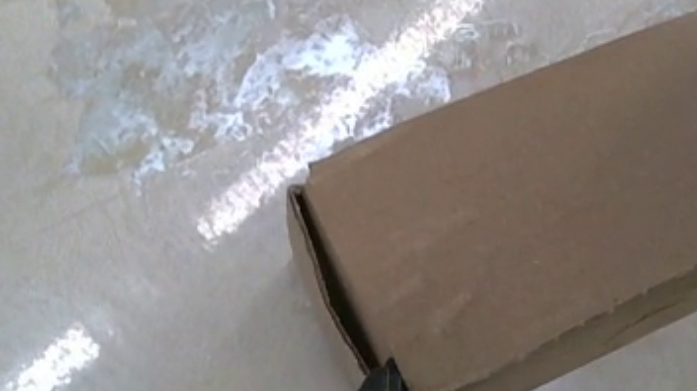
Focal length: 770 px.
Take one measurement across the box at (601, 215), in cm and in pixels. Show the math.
Actual size ~ 6.2 cm
Endpoints: (533, 74), (655, 328)
Size in the image = sqrt((655 - 533)**2 + (328 - 74)**2) = 282 px
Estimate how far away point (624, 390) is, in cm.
28.0
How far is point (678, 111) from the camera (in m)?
0.167
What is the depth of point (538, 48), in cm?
27.8
